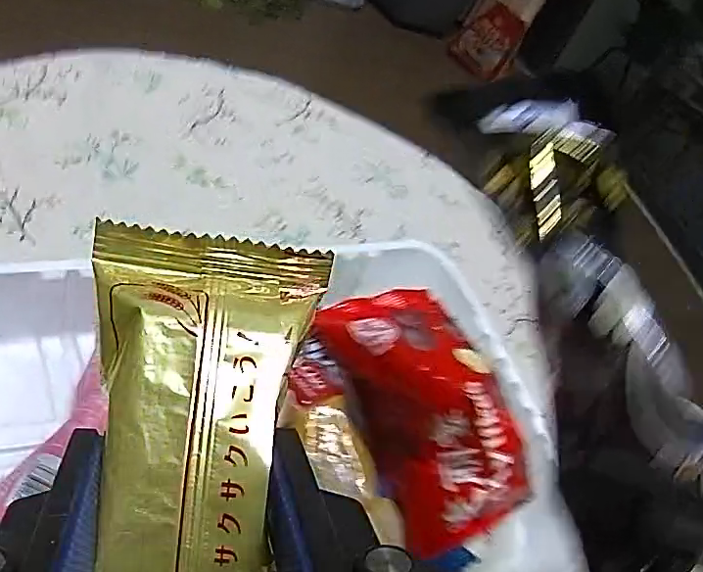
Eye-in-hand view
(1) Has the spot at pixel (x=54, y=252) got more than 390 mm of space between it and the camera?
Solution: no
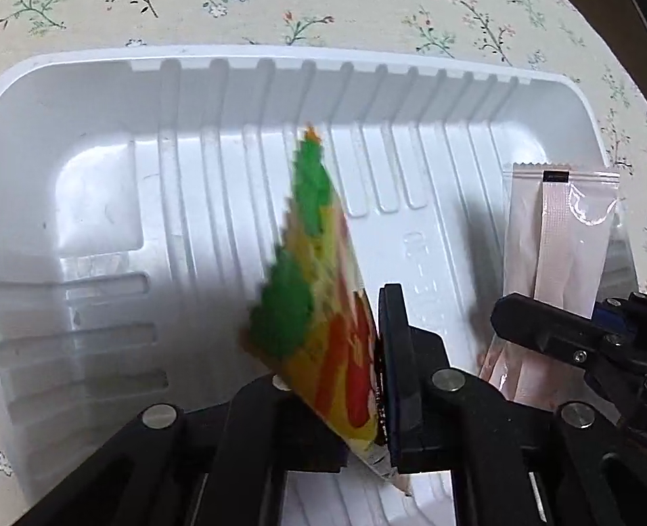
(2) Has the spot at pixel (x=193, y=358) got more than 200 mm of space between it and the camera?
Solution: no
